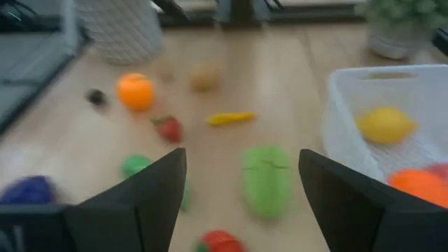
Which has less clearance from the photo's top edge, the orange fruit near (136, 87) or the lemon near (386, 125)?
the orange fruit
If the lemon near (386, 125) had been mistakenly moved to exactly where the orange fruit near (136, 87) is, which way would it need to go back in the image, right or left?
right
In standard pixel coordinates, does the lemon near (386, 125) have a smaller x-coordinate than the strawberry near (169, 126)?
no
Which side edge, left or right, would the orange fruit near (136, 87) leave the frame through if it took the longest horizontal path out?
right
